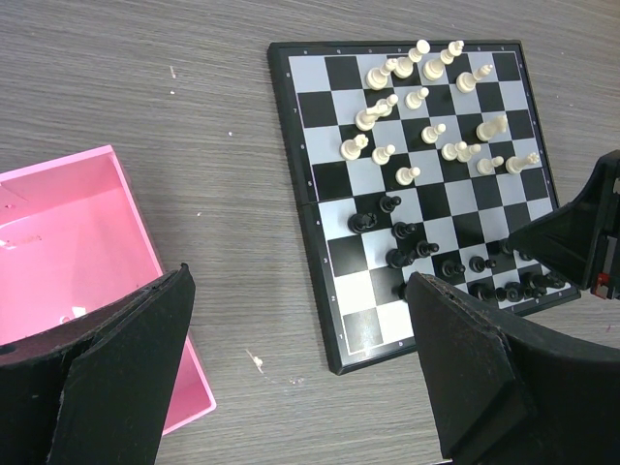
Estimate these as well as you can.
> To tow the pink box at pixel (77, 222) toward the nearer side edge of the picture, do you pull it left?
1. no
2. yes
2
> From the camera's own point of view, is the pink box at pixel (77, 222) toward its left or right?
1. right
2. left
2
